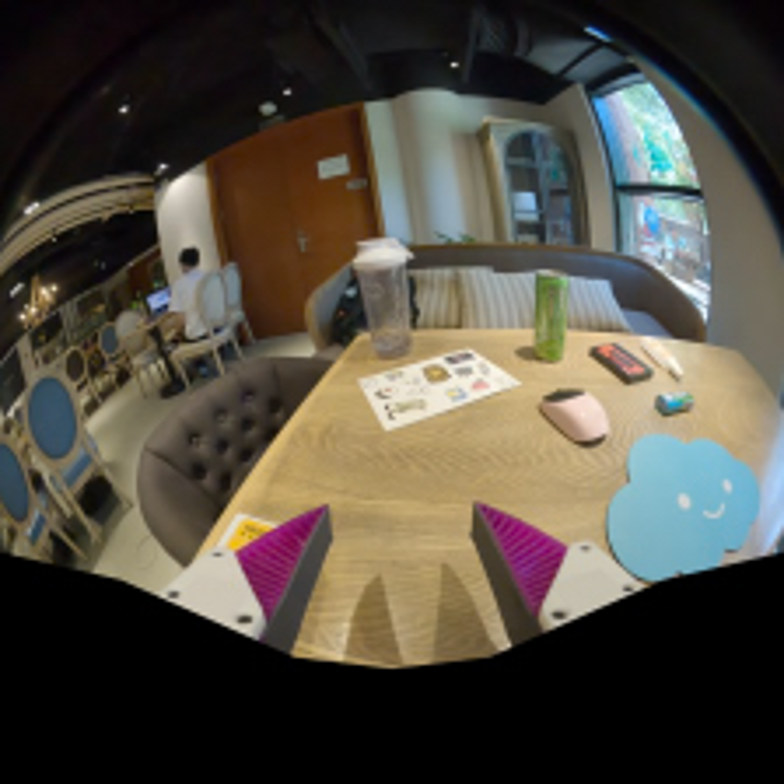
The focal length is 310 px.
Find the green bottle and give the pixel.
(551, 313)

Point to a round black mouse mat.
Not in the image.

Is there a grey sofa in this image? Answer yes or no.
Yes.

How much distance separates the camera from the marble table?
Not found.

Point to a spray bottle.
Not found.

